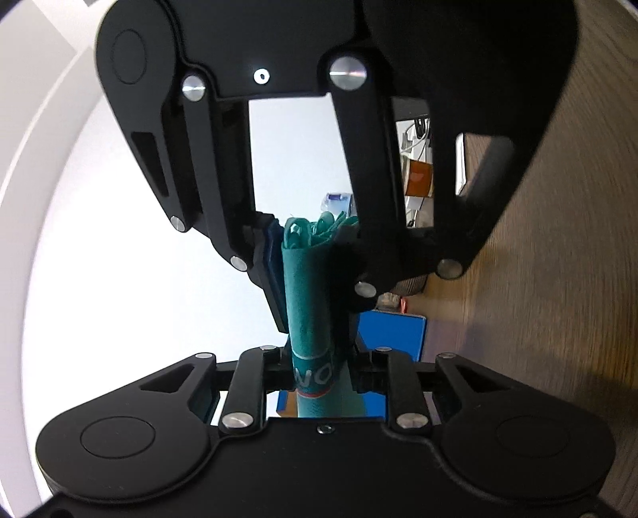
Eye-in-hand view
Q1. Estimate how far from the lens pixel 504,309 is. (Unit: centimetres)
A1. Looking through the camera, pixel 504,309 is about 18.9 centimetres away.

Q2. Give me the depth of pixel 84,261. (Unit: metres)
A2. From the lens, pixel 84,261 is about 0.931 metres away.

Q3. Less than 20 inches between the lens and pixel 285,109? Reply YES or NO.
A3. NO

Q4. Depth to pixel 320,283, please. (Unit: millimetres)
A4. The z-distance from the camera to pixel 320,283 is 97 millimetres.

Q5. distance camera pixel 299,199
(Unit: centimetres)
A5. Measured from the camera, pixel 299,199 is 90.1 centimetres away.

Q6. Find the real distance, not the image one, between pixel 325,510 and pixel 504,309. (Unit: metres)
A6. In the real scene, pixel 325,510 and pixel 504,309 are separated by 0.203 metres, point to point.

